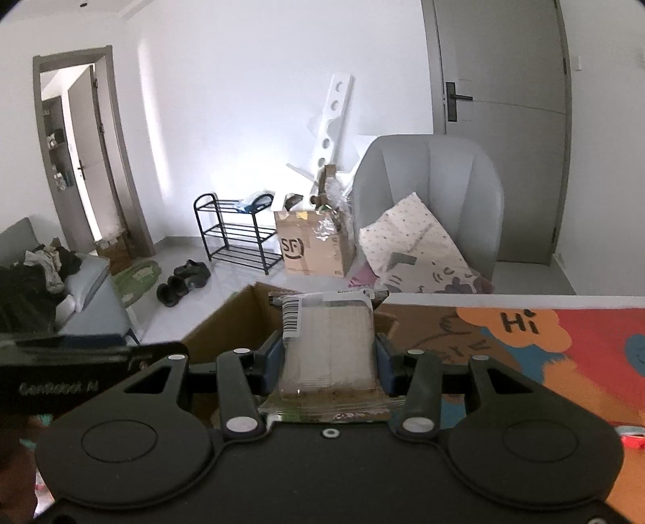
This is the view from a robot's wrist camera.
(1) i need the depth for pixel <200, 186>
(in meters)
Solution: 2.15 metres
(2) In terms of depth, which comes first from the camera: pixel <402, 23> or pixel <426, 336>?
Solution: pixel <426, 336>
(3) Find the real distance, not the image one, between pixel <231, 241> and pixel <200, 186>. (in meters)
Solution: 0.52 metres
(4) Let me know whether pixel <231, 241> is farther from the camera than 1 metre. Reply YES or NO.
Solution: YES
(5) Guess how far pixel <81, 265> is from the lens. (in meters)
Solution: 1.18 metres
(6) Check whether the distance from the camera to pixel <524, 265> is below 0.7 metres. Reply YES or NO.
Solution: NO
